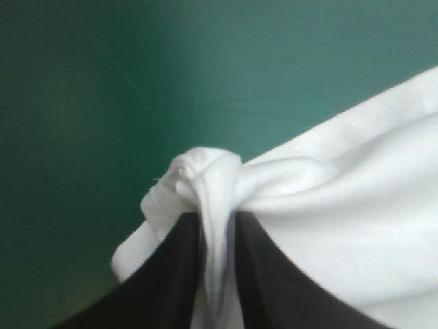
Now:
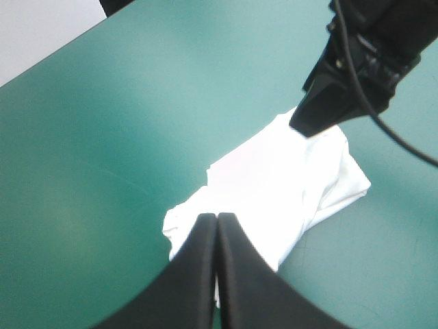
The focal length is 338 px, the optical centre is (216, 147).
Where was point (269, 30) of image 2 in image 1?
out of view
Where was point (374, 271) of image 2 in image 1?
out of view
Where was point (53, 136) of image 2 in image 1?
out of view
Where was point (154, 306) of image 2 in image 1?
on the gripper
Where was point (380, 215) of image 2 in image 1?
out of view
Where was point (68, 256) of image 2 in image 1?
out of view
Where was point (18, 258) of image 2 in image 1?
out of view
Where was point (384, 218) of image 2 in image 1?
out of view
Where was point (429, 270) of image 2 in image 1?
out of view
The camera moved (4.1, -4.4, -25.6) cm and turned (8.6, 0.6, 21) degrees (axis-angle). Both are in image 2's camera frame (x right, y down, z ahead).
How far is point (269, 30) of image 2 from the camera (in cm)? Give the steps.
In image 1: out of view, so can't triangulate
Depth ≈ 49.7 cm
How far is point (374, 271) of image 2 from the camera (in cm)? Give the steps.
In image 1: out of view, so can't triangulate
Depth ≈ 37.2 cm
